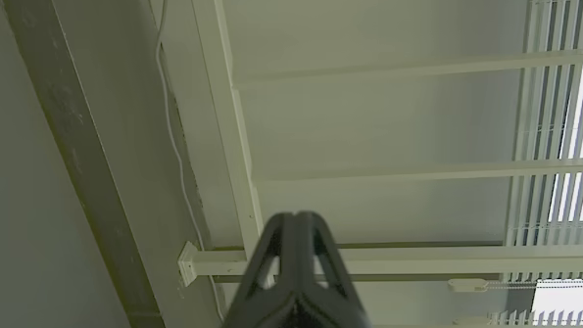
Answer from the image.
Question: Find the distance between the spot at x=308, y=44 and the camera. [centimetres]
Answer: Roughly 100.0 centimetres.

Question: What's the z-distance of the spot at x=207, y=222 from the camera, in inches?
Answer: The spot at x=207, y=222 sits about 47.6 inches away.

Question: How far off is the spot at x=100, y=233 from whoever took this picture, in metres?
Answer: Around 0.815 metres.

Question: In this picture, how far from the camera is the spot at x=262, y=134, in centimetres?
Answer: Approximately 110.0 centimetres.

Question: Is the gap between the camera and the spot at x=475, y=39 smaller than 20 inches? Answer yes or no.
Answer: No.

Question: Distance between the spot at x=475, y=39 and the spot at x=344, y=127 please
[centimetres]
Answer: The distance is about 31.2 centimetres.

